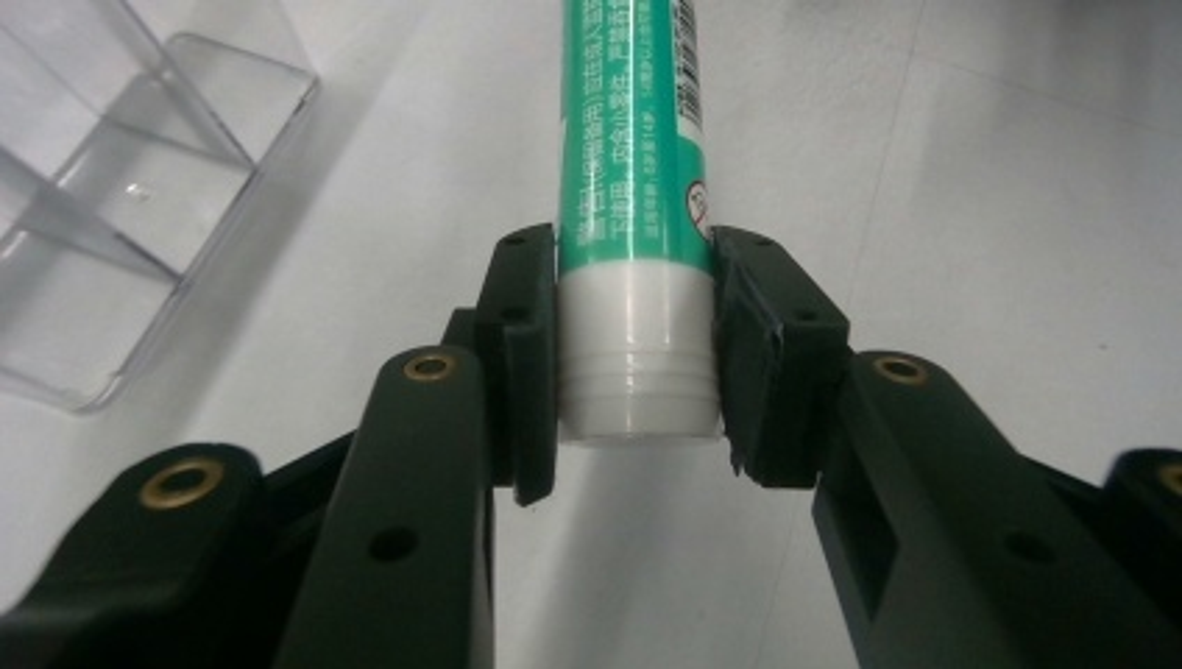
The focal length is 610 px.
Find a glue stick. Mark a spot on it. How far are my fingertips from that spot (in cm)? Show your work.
Where the fingertips would meet: at (617, 308), depth: about 10.8 cm
Glue stick: at (636, 380), depth: about 8.6 cm
Ahead = object depth - fingertip depth = 8.6 - 10.8 = -2.2 cm
Right of the fingertips: about 0.2 cm
Down from the fingertips: about 1.1 cm
Distance = sqrt(ahead^2 + right^2 + down^2) = sqrt((-2.2)^2 + 0.2^2 + 1.1^2) = 2.5 cm
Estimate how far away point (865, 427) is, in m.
0.071
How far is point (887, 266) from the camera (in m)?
0.187
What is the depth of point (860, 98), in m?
0.210
